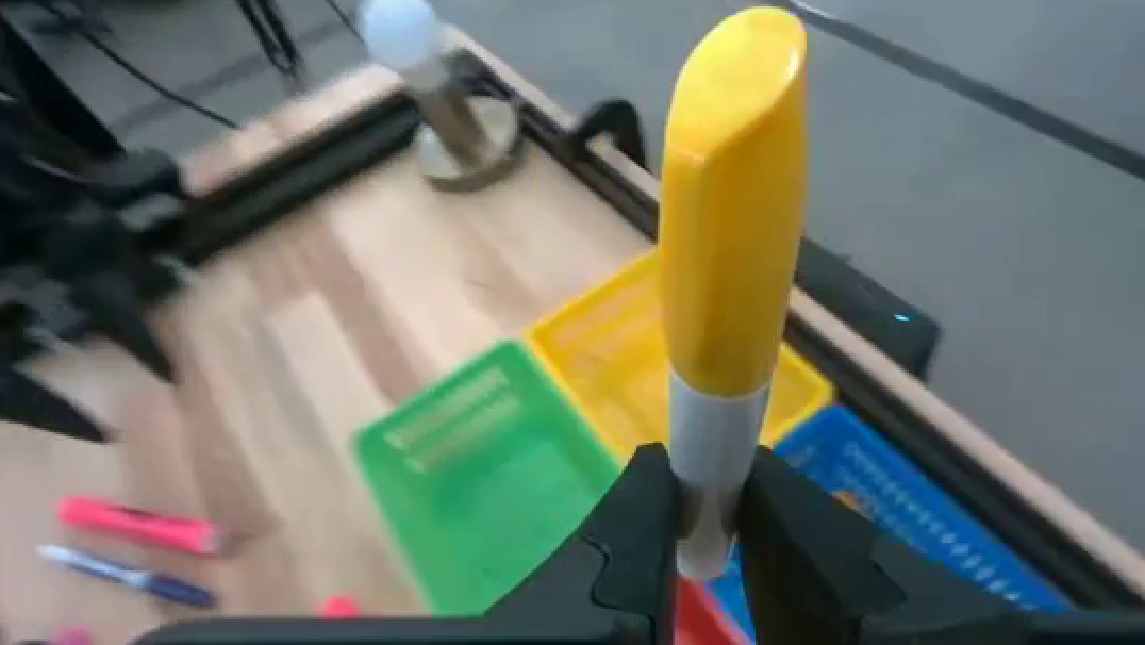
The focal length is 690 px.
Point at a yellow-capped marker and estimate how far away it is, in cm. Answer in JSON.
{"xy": [733, 179], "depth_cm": 5.9}
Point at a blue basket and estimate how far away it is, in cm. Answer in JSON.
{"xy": [833, 450], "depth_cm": 37.3}
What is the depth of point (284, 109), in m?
0.702
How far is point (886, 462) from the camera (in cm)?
34.5
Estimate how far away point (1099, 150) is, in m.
1.648
